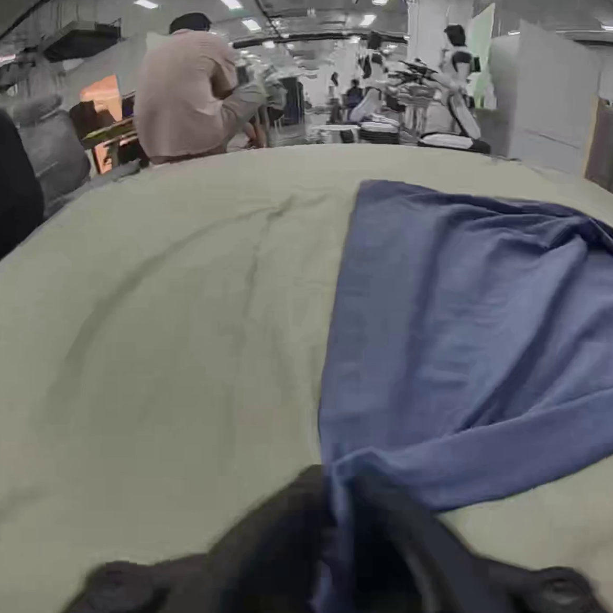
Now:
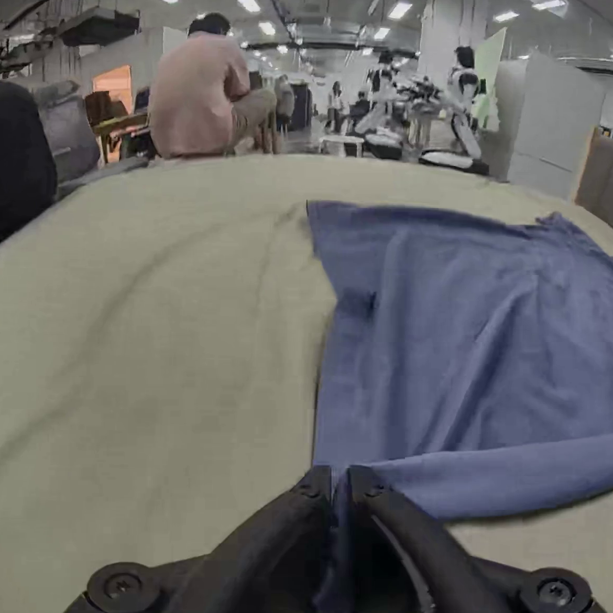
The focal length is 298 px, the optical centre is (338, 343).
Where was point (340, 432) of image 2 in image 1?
hidden
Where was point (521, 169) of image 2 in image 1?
[524, 147]
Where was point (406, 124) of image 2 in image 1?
[401, 109]
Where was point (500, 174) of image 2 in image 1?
[503, 153]
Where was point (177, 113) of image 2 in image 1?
[162, 115]
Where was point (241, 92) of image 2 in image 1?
[229, 88]
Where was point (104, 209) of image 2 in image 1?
[89, 223]
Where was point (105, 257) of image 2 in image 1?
[83, 279]
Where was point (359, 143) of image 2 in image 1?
[355, 130]
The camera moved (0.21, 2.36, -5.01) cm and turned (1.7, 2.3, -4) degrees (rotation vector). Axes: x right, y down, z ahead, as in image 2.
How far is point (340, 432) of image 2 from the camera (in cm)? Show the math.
Same point in image 1: hidden, so can't triangulate
Estimated depth ~ 15.5 cm
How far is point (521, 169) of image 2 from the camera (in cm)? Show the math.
Same point in image 1: (524, 147)
Lens distortion: too large to triangulate
Estimated depth ~ 240.7 cm
